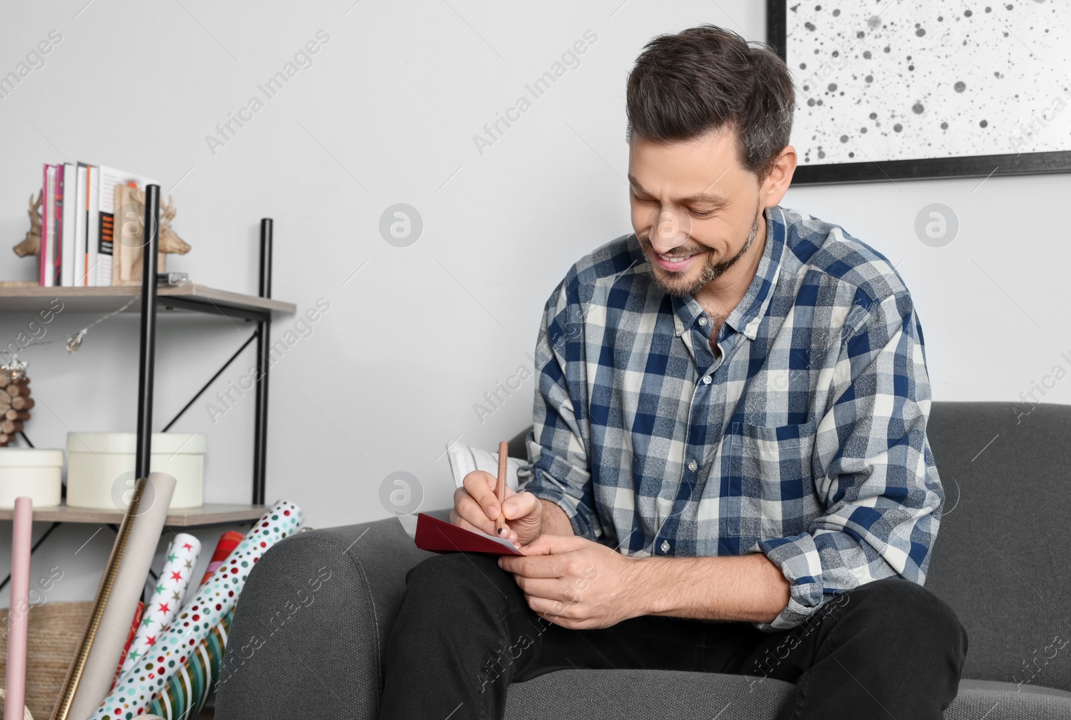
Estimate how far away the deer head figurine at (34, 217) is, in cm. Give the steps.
Opposite edges: (41, 192), (19, 257)
True span ~ 14.3 cm
Apparent span = sqrt((41 - 19)**2 + (257 - 192)**2) = 69 px
Focal length ~ 920 px
Depth = focal length * true span / apparent span = 920 * 14.3 / 69 = 190.7 cm
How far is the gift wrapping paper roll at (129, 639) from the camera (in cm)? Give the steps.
Opposite edges: (141, 600), (111, 690)
True span ~ 17.3 cm
Apparent span = sqrt((141 - 111)**2 + (690 - 600)**2) = 95 px
Depth = focal length * true span / apparent span = 920 * 17.3 / 95 = 167.5 cm
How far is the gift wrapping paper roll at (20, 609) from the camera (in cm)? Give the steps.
Opposite edges: (22, 496), (14, 719)
True span ~ 31.9 cm
Apparent span = sqrt((22 - 14)**2 + (719 - 496)**2) = 223 px
Depth = focal length * true span / apparent span = 920 * 31.9 / 223 = 131.6 cm
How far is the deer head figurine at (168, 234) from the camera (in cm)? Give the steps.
Opposite edges: (161, 200), (180, 254)
True span ~ 11.7 cm
Apparent span = sqrt((180 - 161)**2 + (254 - 200)**2) = 57 px
Depth = focal length * true span / apparent span = 920 * 11.7 / 57 = 188.8 cm
